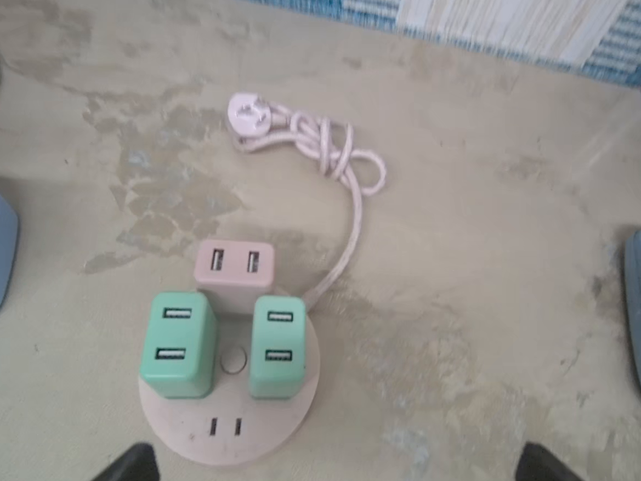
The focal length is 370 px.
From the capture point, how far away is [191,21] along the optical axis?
410mm

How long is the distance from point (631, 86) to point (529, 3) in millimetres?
196

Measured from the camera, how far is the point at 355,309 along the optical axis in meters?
0.268

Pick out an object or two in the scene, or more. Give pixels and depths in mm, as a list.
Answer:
- round pink strip (227, 434): 193 mm

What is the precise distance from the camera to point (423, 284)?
285 millimetres

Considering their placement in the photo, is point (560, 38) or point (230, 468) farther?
point (560, 38)

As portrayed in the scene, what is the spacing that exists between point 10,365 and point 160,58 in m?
0.278

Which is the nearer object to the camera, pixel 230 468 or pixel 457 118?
pixel 230 468

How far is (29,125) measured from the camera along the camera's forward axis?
1.037ft

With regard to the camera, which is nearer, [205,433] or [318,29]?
[205,433]

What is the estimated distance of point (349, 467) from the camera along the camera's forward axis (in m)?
0.217

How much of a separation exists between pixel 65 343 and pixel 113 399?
0.155 ft

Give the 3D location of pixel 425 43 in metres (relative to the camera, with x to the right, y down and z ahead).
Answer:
(0.127, -0.219, 0.447)

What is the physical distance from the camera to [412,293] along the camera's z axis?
0.280 meters

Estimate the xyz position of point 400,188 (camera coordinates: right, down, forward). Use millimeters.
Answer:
(72, -42, 330)

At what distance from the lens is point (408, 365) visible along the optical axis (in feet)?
0.827

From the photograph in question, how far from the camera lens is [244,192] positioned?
12.12 inches

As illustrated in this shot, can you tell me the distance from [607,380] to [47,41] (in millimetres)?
552
